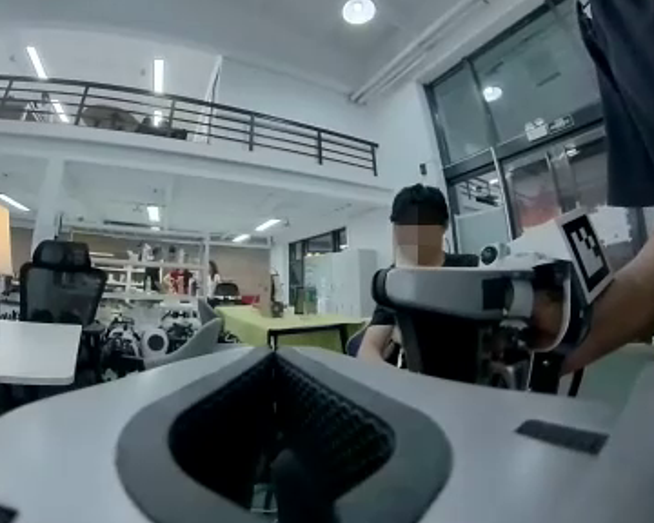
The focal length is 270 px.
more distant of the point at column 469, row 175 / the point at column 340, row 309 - The point at column 340, row 309.
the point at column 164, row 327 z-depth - 2.9 metres.
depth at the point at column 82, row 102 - 2.4 metres.
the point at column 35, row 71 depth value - 2.5 metres.
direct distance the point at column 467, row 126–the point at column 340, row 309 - 3.8 metres.
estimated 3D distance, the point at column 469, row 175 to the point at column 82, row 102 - 5.9 metres.
